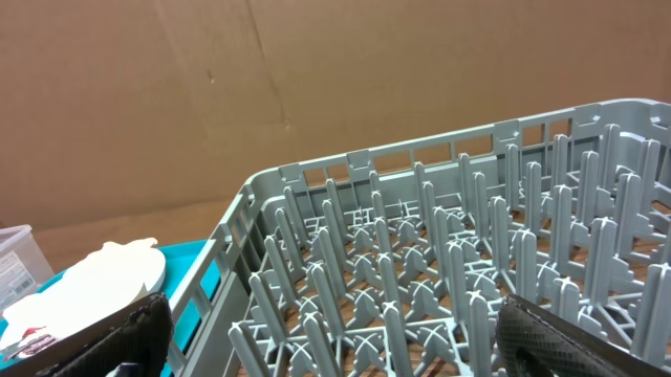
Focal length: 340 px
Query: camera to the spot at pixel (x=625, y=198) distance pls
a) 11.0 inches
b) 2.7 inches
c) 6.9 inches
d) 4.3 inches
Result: a
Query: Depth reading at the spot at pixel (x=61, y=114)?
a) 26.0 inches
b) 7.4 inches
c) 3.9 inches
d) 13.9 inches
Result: a
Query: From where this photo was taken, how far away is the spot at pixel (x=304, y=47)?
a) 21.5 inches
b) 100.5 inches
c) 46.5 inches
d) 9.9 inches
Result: a
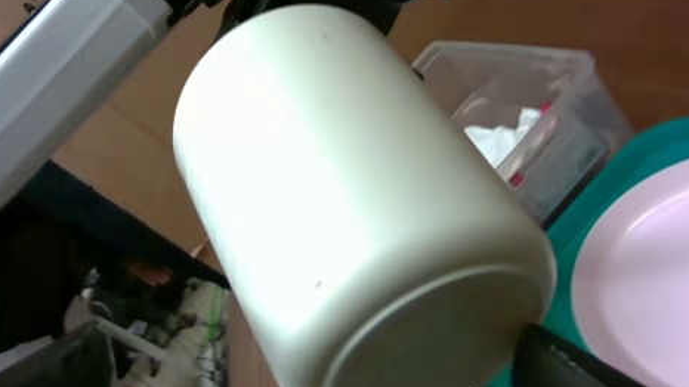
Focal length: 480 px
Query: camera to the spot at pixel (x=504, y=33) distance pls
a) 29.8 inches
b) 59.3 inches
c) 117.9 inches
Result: a
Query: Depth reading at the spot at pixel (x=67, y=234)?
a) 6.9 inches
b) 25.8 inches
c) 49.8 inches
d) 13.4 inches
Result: d
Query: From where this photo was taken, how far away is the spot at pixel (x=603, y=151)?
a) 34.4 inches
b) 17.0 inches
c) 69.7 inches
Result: b
